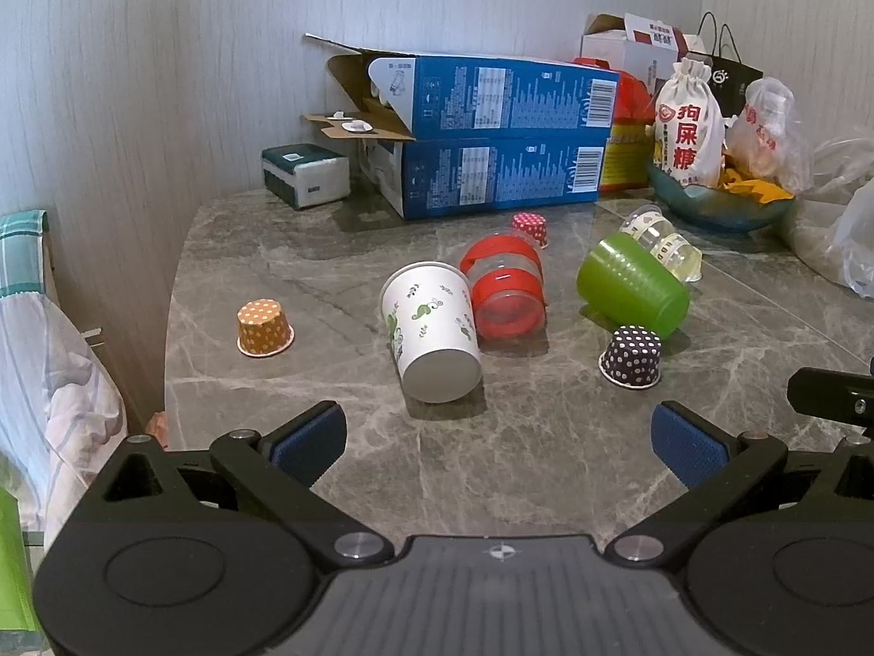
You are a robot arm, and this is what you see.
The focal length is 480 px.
1. Dragging both straight at the camera, does the white drawstring pouch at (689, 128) reach it after the green plastic cup at (619, 280)?
1) yes
2) no
1
2. A hand reaching in from which edge of the photo is more likely to knock the white drawstring pouch, left or right?
1) left
2) right
2
3. Is the white drawstring pouch the wrong answer to 'which is more to the right in this image, the white drawstring pouch or the white paper cup at (425, 300)?'
1) yes
2) no
2
4. If the camera image is displayed rotated a half-turn, which side, left or right, would the green plastic cup at (619, 280) be on relative to the white paper cup at (425, 300)?
1) right
2) left
2
5. If the lens is focused on the white drawstring pouch, should I tell the photographer to turn the focus farther or nearer to sharpen the green plastic cup at (619, 280)?
1) nearer
2) farther
1
